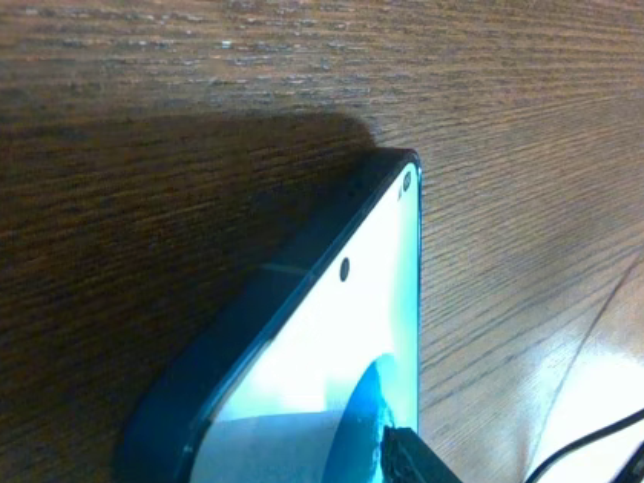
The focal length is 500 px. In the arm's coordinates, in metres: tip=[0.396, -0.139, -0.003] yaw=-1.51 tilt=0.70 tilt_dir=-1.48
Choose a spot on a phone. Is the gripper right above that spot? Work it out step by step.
Phone: pixel (247, 469)
Where the gripper would land: (316, 453)
Error right in the picture ≈ -0.018 m
Error up in the picture ≈ 0.012 m (measured parallel to the ground, though from here the point appears below the landing spot)
Picture right, in the arm's axes = (cos(yaw), sin(yaw)) = (cos(-1.51), sin(-1.51)) = (0.061, -0.998)
Picture up, in the arm's axes = (-sin(yaw), cos(yaw)) = (0.998, 0.061)
Move = error right × picture right + error up × picture up = -0.018 × (0.061, -0.998) + 0.012 × (0.998, 0.061) = (0.011, 0.019) m
Goal = tip + move = (0.396, -0.139) + (0.011, 0.019) = (0.407, -0.120) m
Distance to move = √(0.011² + 0.019²) = 0.022 m
Lined up (within 0.02 m)? 0.022 ≥ 0.02, so no
